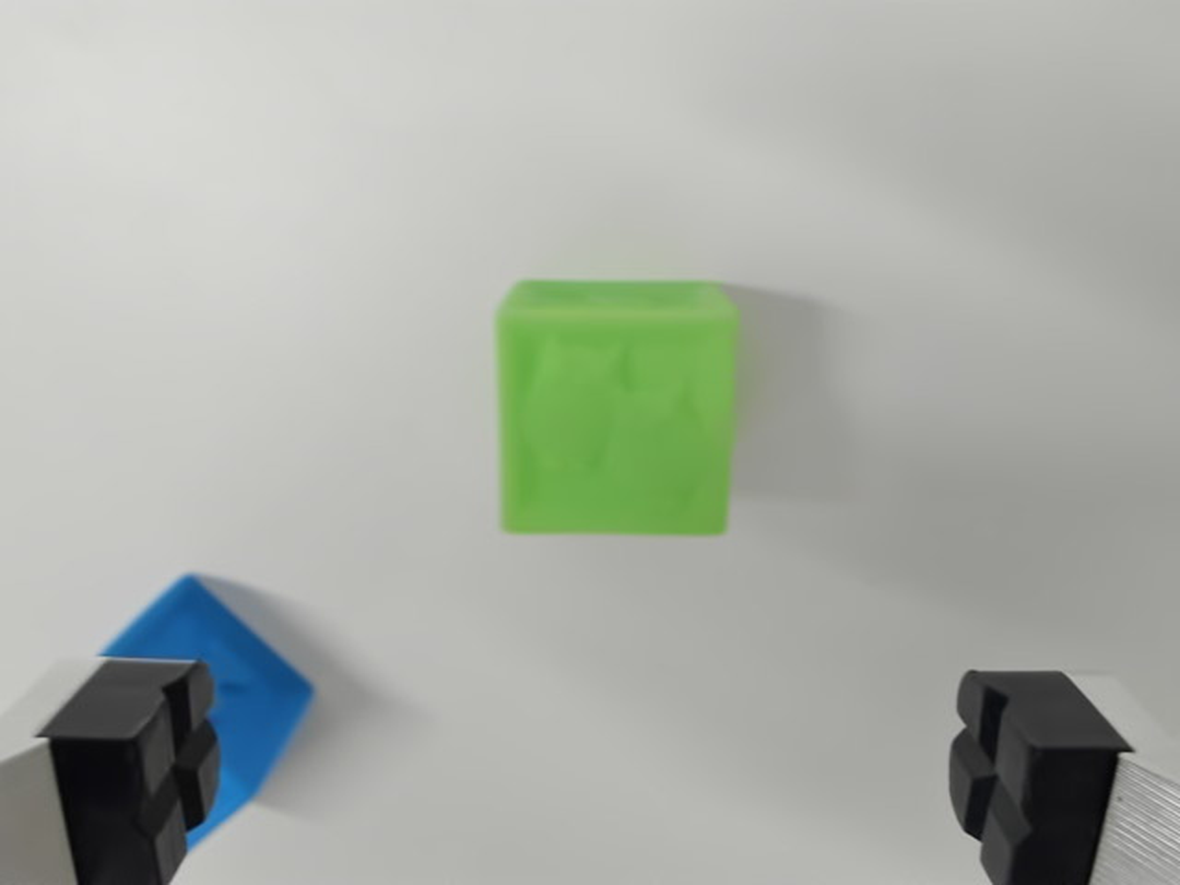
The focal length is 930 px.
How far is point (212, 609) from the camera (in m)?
0.282
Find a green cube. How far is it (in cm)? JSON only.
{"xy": [616, 369], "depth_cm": 21.5}
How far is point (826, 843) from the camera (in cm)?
31.0
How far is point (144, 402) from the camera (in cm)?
27.0
